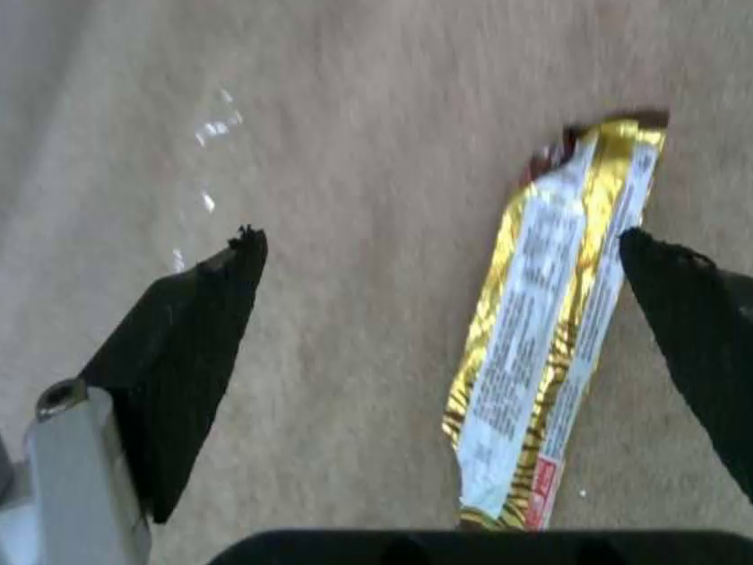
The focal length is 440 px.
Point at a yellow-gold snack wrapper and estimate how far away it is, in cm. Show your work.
Position in the image: (554, 278)
Opposite edges: (480, 293), (605, 332)
Size in pixels = √((605 - 480)² + (332 - 293)²) = 131 px
True size ≈ 6.8 cm
Distance from the camera = focal length × true size / size in pixels = 440 × 6.8 / 131 = 22.8 cm
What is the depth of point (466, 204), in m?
0.28
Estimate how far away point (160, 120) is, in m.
0.34
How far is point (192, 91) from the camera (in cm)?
33.4
